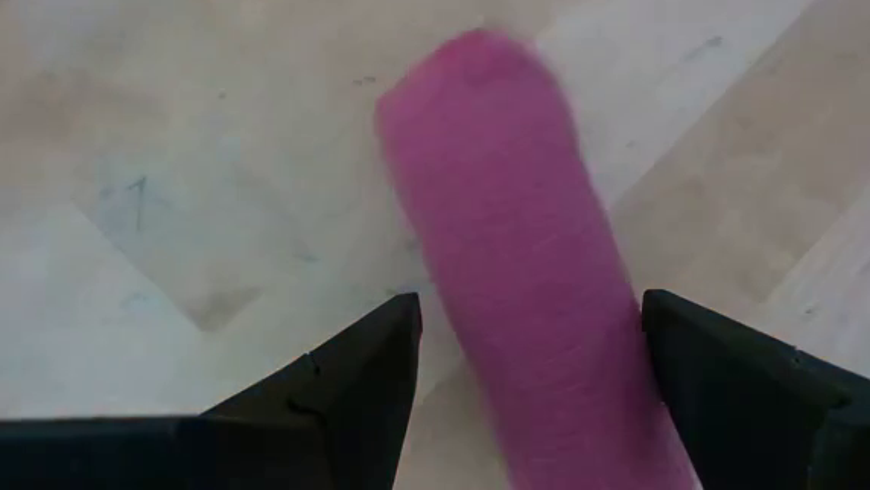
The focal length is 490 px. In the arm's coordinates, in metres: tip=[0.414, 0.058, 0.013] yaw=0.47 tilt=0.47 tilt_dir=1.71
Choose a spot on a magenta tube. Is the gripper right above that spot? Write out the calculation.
Magenta tube: pixel (520, 277)
Where the gripper would land: (533, 307)
Offset right in the image ≈ -0.004 m
Offset up in the image ≈ 0.006 m
Image right, in the arm's axes = (cos(yaw), sin(yaw)) = (cos(0.47), sin(0.47)) = (0.892, 0.453)
Image up, in the arm's axes = (-sin(yaw), cos(yaw)) = (-0.453, 0.892)
Move = offset right × image right + offset up × image up = -0.004 × (0.892, 0.453) + 0.006 × (-0.453, 0.892) = (-0.006, 0.004) m
Target = tip + move = (0.414, 0.058) + (-0.006, 0.004) = (0.408, 0.062) m
Length of the move = √((-0.006)² + 0.004²) = 0.007 m
Lined up (within 0.02 m)? 0.007 < 0.02, so yes
